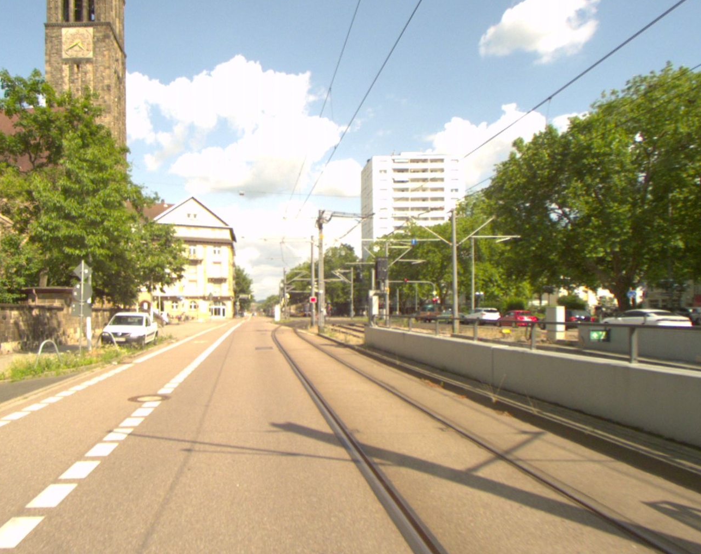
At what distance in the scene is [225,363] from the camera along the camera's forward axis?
14.7 metres

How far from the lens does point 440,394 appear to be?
9.75 metres

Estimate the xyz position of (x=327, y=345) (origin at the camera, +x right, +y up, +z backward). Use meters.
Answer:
(-1.21, -3.00, -21.57)

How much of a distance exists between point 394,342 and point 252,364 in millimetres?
4235

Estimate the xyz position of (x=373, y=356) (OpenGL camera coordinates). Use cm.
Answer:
(52, -250, -1568)

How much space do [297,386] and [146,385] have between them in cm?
346

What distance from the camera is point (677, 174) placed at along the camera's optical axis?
146ft

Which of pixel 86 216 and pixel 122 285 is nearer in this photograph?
pixel 86 216

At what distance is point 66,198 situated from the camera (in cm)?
1451

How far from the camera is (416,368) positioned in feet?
42.1

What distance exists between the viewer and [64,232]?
45.6 ft

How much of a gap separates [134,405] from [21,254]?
16023 millimetres

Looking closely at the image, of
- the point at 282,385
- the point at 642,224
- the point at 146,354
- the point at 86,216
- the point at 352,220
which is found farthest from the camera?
the point at 642,224

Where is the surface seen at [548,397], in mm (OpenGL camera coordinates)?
(2599, -1691, -7452)

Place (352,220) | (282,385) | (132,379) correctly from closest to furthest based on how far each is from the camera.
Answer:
(282,385) → (132,379) → (352,220)

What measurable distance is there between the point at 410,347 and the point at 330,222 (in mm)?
18231

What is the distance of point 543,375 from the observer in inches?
300

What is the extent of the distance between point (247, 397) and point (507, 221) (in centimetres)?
4177

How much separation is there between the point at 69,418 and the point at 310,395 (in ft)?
14.6

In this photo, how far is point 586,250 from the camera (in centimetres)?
4787

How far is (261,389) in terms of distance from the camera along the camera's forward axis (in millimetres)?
10117

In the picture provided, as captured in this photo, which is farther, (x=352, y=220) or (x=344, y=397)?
(x=352, y=220)

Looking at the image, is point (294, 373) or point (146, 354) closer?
point (294, 373)
